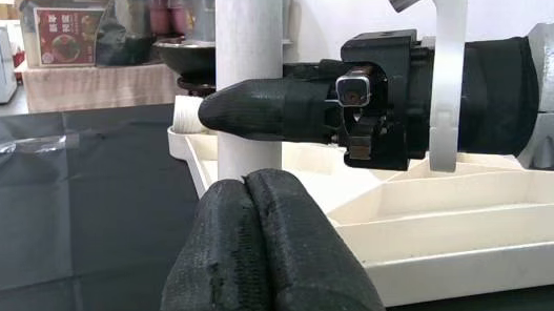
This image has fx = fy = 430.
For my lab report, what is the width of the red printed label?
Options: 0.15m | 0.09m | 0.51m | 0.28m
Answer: 0.15m
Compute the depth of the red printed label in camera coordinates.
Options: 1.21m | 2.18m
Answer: 1.21m
